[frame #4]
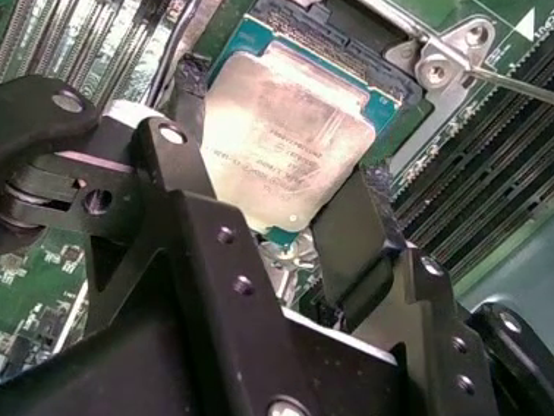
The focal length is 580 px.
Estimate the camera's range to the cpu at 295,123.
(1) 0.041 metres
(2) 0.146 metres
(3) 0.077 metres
(2)
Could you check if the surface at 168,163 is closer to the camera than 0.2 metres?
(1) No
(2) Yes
(2)
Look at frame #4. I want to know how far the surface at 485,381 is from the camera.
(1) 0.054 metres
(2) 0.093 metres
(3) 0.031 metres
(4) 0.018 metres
(2)
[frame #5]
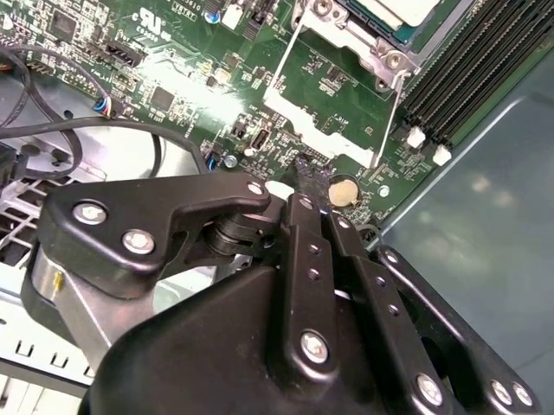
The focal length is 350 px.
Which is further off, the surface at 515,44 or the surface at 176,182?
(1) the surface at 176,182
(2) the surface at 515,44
(2)
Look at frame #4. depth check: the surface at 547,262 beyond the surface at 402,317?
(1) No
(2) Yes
(2)
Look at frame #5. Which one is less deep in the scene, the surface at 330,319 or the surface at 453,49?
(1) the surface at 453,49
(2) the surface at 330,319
(2)
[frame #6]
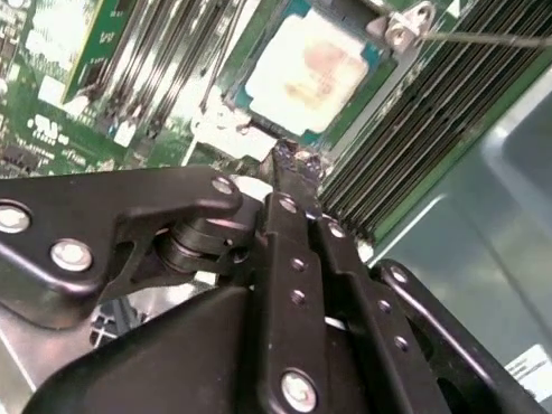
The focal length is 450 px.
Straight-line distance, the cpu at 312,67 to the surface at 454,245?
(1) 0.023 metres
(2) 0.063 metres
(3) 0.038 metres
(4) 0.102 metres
(4)
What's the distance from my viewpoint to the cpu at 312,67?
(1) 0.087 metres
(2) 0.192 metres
(2)
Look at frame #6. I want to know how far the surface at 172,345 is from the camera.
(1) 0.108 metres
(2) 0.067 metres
(2)
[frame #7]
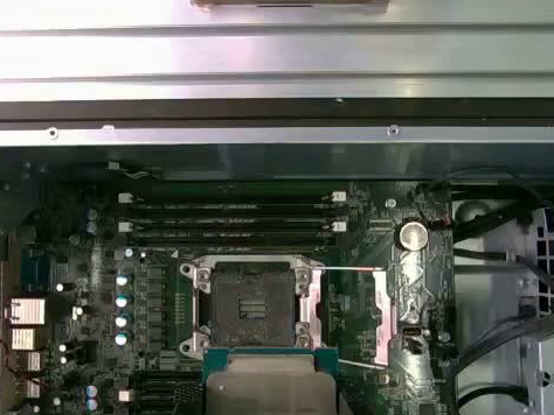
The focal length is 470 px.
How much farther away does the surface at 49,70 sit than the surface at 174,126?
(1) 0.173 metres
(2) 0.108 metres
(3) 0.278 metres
(1)
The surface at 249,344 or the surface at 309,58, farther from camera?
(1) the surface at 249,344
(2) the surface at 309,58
(2)
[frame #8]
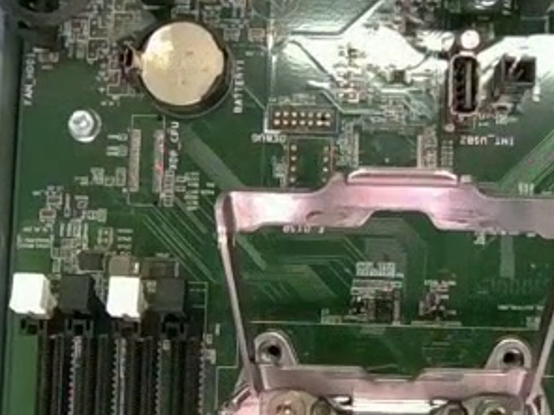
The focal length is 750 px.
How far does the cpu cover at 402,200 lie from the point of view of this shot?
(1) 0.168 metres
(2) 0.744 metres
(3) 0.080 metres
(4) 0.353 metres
(1)
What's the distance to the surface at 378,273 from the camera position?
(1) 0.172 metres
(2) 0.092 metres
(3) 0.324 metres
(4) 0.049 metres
(1)
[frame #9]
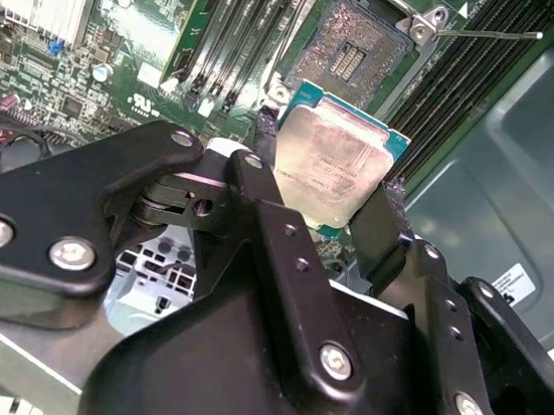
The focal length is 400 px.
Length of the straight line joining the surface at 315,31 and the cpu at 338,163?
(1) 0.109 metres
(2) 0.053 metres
(1)
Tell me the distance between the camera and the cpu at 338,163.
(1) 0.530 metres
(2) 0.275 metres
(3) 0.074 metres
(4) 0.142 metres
(4)
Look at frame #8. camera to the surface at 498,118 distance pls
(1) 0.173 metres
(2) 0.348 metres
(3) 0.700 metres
(1)
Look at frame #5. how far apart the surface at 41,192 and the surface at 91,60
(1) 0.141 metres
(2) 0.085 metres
(2)
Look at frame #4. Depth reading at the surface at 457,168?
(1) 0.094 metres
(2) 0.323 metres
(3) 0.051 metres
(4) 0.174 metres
(4)
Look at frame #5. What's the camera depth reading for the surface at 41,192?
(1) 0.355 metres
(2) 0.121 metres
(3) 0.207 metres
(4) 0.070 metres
(3)
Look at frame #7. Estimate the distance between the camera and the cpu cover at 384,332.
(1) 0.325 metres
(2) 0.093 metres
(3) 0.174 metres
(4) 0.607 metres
(1)
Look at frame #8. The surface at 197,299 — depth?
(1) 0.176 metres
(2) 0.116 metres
(1)
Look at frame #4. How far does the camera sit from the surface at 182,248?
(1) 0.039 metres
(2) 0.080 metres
(2)
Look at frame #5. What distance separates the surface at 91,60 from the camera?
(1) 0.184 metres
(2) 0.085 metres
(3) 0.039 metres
(1)
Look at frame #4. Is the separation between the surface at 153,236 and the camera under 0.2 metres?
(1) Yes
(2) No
(1)
